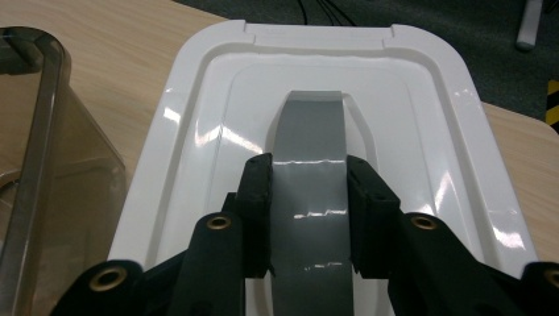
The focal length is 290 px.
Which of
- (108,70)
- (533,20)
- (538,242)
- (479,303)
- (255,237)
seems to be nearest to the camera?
(479,303)

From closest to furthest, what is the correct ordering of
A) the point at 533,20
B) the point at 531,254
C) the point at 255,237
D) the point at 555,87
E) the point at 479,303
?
the point at 479,303, the point at 255,237, the point at 531,254, the point at 555,87, the point at 533,20

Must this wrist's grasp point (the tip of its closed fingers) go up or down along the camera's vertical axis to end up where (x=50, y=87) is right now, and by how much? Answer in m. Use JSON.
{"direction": "up", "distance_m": 0.046}

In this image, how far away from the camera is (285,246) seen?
3.27 inches

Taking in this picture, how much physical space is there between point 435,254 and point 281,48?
0.156 meters

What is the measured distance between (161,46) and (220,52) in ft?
0.713

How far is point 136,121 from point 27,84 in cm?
10.3

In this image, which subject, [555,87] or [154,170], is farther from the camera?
[555,87]

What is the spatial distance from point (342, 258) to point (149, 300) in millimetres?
50

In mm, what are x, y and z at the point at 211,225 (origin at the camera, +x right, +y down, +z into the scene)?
(-16, 17, 70)

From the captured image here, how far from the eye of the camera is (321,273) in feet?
0.265

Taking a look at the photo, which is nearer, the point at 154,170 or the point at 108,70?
the point at 154,170

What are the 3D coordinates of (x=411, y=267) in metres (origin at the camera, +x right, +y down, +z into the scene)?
(0.029, 0.024, 0.062)

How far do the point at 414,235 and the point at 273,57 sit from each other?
149 millimetres

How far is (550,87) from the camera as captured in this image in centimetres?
119.4

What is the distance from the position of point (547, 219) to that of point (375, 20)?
1.344m

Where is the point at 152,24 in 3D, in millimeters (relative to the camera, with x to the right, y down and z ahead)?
(-168, -177, 378)

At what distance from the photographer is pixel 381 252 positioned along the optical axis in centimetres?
7.8

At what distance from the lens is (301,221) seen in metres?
0.085

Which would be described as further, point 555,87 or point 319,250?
point 555,87

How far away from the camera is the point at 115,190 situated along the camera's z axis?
252mm

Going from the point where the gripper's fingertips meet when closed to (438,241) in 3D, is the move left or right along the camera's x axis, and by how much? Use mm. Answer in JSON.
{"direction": "right", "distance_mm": 27}

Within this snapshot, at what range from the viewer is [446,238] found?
65 millimetres

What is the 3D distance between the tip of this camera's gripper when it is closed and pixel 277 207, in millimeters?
28

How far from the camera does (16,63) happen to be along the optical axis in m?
0.190

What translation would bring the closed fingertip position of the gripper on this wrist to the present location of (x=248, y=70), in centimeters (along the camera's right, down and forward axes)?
(-2.8, -6.2, 6.9)

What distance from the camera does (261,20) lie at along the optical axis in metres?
1.364
